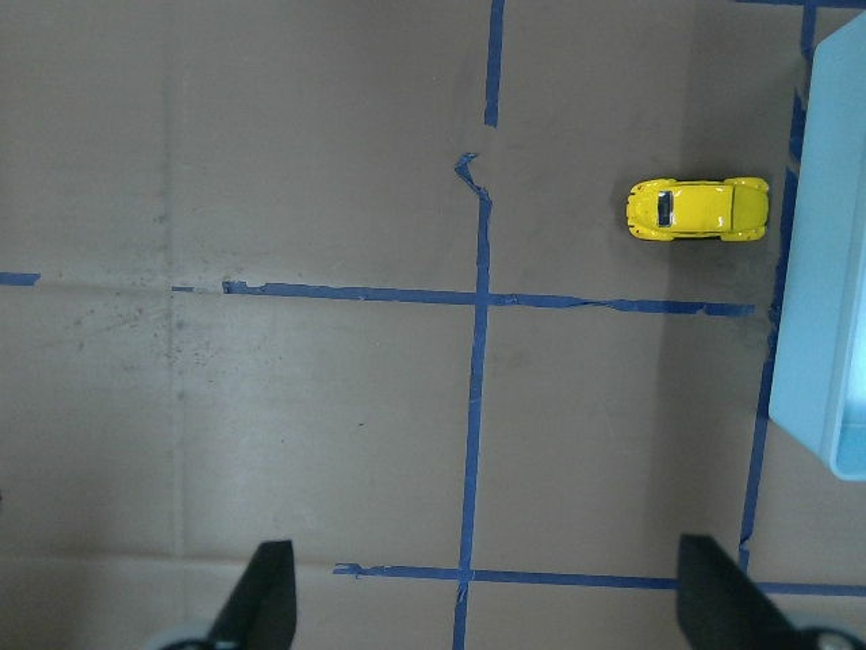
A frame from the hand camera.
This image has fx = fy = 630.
From the image, estimate how long the yellow beetle car really is.
Taking its longest dimension, the yellow beetle car measures about 103 millimetres.
Any idea how wide the yellow beetle car is?
To fit around the yellow beetle car, the fingers should spread 41 millimetres.
How far does the yellow beetle car lie from the point of view of this shot?
In camera coordinates, the yellow beetle car has a depth of 465 millimetres.
